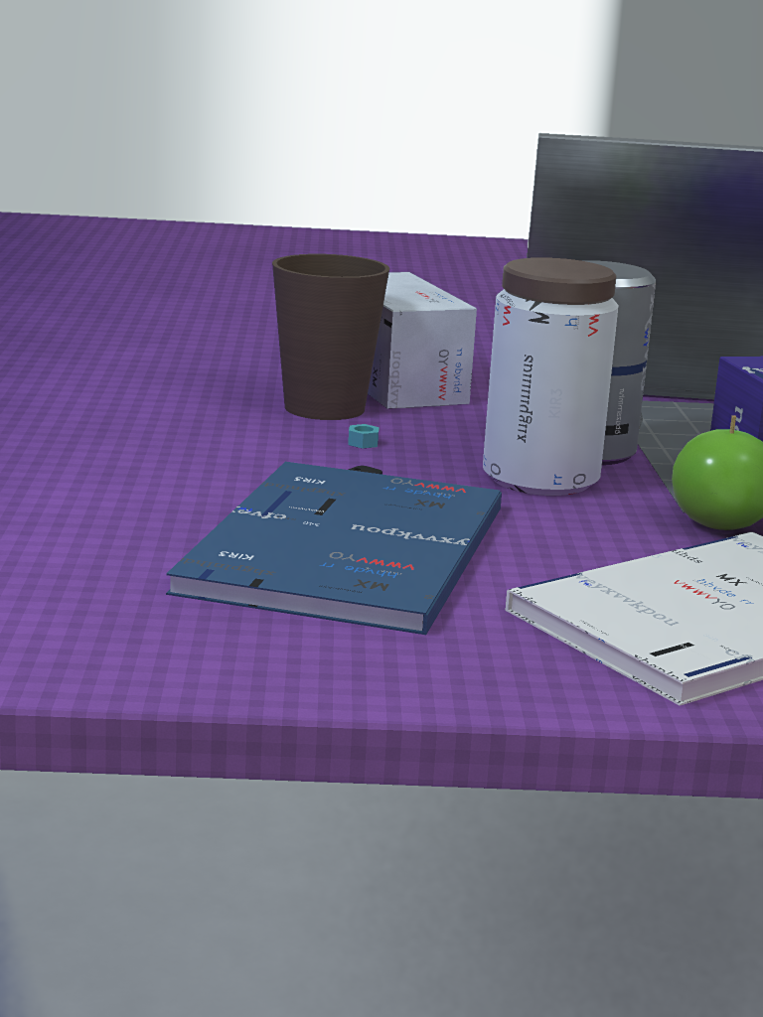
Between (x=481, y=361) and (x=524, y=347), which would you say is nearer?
(x=524, y=347)

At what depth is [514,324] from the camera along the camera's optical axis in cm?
97.2

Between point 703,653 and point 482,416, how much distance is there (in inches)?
16.61

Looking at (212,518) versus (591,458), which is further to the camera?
(591,458)

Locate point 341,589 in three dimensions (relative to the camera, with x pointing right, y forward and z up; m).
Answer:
(-0.020, 0.813, -0.040)

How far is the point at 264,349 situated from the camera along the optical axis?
1302mm

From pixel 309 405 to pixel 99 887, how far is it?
951 mm

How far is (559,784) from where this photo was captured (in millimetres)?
714

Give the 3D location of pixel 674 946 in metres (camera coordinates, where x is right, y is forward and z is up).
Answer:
(0.326, 1.834, -0.489)

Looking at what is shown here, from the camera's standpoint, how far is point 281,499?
0.934 m

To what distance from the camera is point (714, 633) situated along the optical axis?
78.7cm

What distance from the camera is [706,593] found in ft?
2.736

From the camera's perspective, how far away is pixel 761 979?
178.5cm

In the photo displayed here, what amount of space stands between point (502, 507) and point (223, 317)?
494 millimetres

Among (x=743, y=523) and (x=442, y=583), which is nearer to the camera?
(x=442, y=583)

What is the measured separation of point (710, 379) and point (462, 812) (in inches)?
39.54

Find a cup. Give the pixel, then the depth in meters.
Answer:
(328, 331), 1.097 meters

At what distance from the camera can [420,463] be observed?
1048mm

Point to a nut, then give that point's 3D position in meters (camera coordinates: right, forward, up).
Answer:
[363,436], at (-0.012, 1.067, 0.047)
